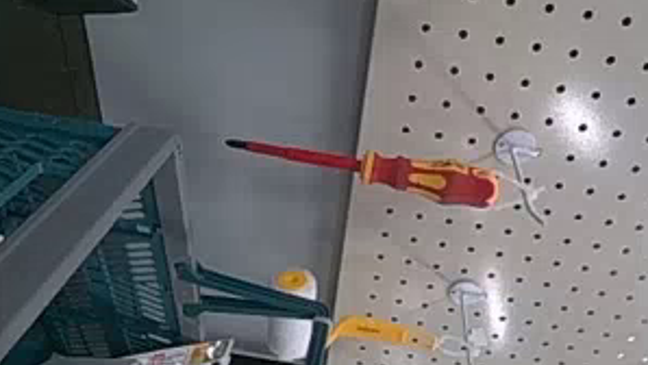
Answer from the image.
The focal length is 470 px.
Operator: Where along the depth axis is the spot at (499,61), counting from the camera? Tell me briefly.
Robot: 36.2 centimeters.
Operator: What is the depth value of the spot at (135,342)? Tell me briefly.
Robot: Maybe 44.7 centimeters.
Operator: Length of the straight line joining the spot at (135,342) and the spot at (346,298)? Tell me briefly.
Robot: Looks like 21.3 centimeters.
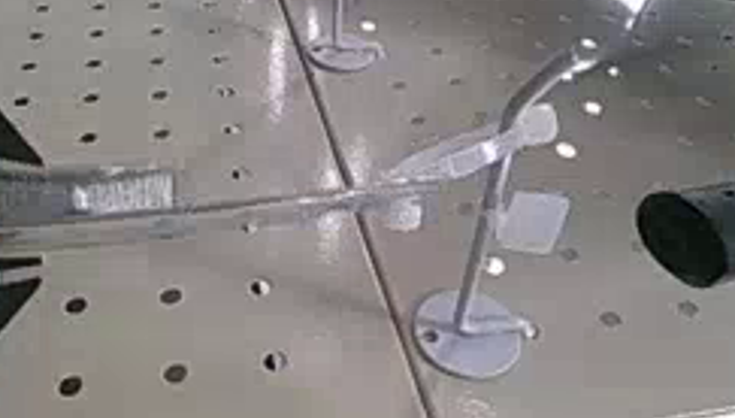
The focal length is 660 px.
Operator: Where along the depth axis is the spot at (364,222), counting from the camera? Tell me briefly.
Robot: 24.0 centimeters.
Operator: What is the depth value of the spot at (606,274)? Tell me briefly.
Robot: Maybe 23.6 centimeters.
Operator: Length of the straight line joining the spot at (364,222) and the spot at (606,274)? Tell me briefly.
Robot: Looks like 8.6 centimeters.
